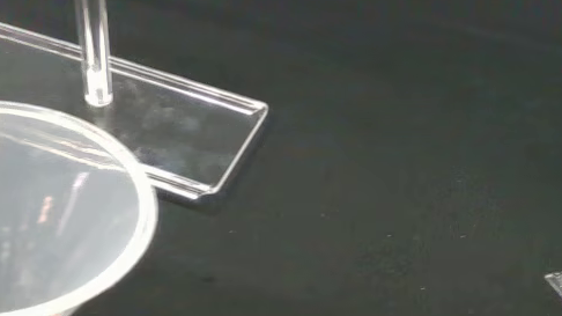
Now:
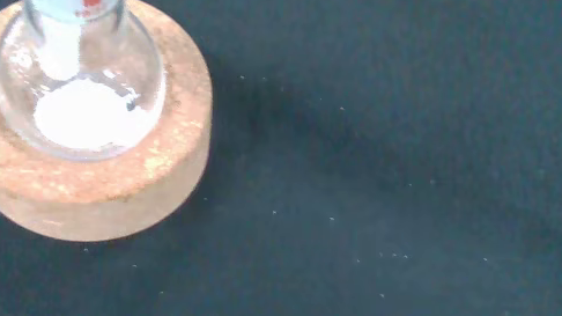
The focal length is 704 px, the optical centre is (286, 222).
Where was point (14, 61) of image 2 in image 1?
out of view
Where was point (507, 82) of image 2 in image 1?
out of view
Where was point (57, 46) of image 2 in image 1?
out of view
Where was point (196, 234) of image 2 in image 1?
out of view
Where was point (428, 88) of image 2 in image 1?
out of view
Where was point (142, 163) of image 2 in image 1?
out of view
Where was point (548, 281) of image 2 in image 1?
out of view
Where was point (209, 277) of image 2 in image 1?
out of view
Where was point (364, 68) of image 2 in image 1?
out of view
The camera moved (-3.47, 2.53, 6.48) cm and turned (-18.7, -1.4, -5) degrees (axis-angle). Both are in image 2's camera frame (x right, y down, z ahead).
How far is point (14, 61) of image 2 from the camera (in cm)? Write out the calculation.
Match in image 1: out of view, so can't triangulate
Depth by eye ≈ 20.3 cm
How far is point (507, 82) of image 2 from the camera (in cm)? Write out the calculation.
Match in image 1: out of view, so can't triangulate
Depth by eye ≈ 28.3 cm
